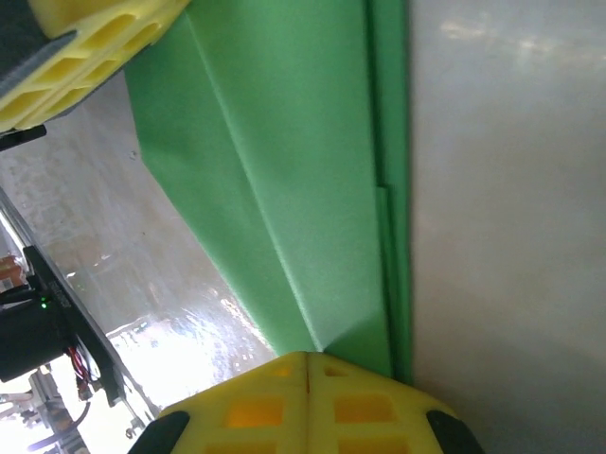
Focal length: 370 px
| greater camera distance (the spot at (x=303, y=35), the spot at (x=175, y=166)) | spot at (x=175, y=166) |
| the spot at (x=449, y=235) camera range (metres) | 0.060 |
| depth at the paper at pixel (x=284, y=161) (metres) | 0.080 |
| the spot at (x=58, y=125) z-depth (metres) | 0.195 |
| camera depth of the spot at (x=265, y=55) (metres) | 0.073 |
| camera-to-spot at (x=236, y=29) distance (metres) | 0.075 |
| real distance the spot at (x=303, y=35) to the paper at pixel (x=284, y=161) (metres) | 0.025 |
